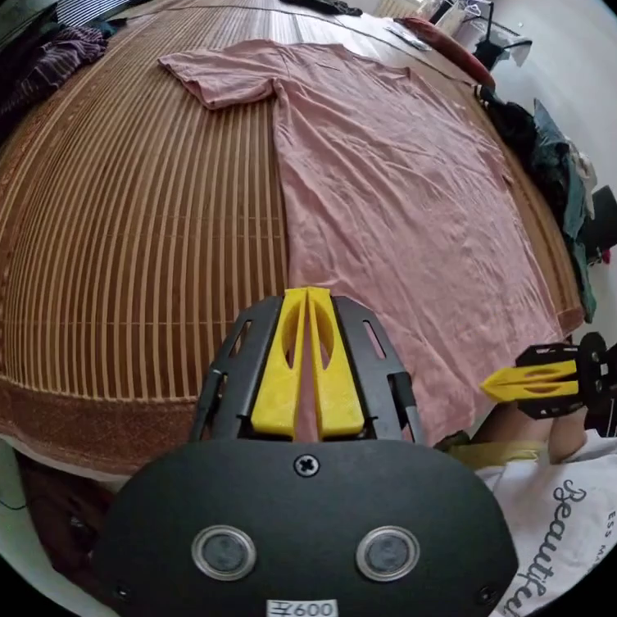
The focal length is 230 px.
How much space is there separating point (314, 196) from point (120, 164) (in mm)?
288

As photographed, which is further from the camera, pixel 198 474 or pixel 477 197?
pixel 477 197

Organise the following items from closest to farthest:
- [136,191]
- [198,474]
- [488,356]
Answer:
1. [198,474]
2. [136,191]
3. [488,356]

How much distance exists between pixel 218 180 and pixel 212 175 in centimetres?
1.3

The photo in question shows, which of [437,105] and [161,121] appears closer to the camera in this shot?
[161,121]

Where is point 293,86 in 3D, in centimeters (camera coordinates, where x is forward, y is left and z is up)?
(30.9, 2.7, 41.5)

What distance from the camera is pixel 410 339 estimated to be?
30.4 cm

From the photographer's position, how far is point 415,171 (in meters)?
0.367

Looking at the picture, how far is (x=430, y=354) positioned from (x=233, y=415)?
1.052 feet

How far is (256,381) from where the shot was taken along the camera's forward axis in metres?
0.076

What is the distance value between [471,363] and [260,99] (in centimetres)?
60.4

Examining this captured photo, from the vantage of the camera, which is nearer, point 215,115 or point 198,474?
point 198,474

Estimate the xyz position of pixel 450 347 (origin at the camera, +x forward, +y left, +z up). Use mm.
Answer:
(324, -223, -65)

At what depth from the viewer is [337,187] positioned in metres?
0.309

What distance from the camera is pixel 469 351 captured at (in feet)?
1.098

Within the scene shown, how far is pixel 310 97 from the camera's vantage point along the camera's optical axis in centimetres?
33.1

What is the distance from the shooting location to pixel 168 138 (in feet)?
0.808

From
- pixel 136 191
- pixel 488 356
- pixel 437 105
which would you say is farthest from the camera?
pixel 437 105

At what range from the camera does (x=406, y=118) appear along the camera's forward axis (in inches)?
16.07

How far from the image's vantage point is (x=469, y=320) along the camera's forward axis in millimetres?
343

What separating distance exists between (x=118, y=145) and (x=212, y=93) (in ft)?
0.621

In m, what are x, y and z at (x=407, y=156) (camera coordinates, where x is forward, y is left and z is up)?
(0.370, -0.198, 0.295)

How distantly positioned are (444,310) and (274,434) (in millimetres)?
342
